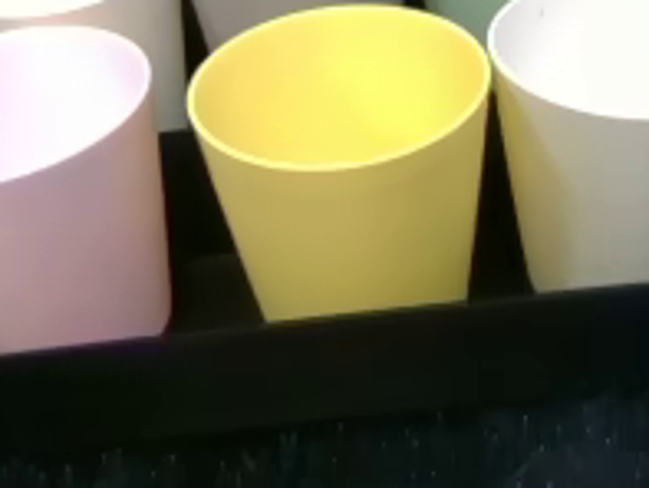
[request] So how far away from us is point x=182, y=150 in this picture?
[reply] Roughly 32.9 cm from the viewpoint.
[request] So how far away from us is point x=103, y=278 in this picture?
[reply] Roughly 28.4 cm from the viewpoint.
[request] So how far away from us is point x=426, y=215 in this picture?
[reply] Roughly 25.9 cm from the viewpoint.
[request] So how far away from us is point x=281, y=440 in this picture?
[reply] Roughly 29.6 cm from the viewpoint.
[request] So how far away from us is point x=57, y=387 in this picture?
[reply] Roughly 27.7 cm from the viewpoint.
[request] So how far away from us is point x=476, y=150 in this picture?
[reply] Roughly 26.0 cm from the viewpoint.
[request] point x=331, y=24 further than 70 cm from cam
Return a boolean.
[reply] false
